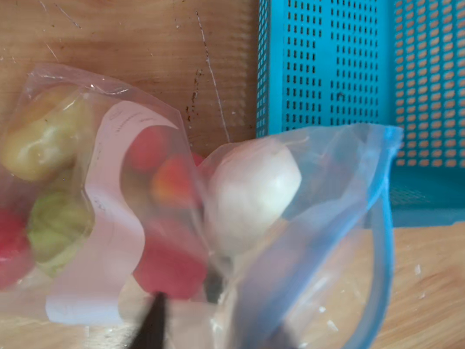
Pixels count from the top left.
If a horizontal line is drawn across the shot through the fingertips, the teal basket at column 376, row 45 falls above it.
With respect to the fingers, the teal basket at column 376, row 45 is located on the right.
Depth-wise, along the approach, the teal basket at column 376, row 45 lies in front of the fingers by 35 cm.
